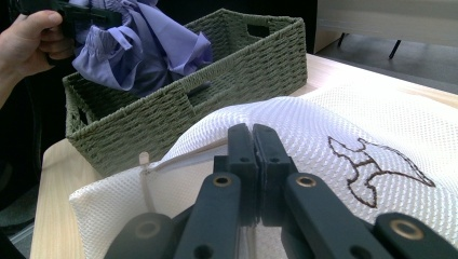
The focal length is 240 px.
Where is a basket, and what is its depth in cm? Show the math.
Location: (215, 103)
Opposite edges: (68, 137), (305, 33)
Span in pixels = √((305 − 68)² + (137 − 33)²) = 259 px
True span ≈ 37.2 cm
Distance = focal length × true span / span in pixels = 240 × 37.2 / 259 = 34.5 cm
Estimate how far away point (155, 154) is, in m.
0.336
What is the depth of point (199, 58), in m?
0.416
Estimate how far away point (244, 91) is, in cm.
37.2
